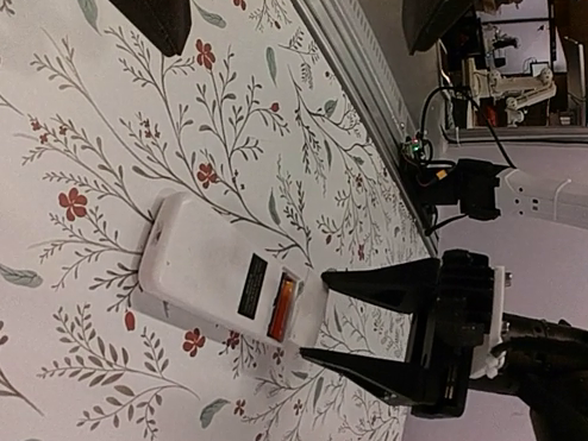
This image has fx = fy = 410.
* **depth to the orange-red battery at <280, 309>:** 26.3 centimetres
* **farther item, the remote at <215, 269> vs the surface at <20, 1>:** The remote at <215, 269>
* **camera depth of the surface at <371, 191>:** 46.3 centimetres
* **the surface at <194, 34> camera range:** 21.9 centimetres
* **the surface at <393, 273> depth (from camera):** 25.2 centimetres
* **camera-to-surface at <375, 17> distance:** 49.9 centimetres
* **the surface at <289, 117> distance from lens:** 31.2 centimetres
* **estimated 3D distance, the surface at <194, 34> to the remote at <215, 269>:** 13.7 centimetres
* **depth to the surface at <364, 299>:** 27.9 centimetres
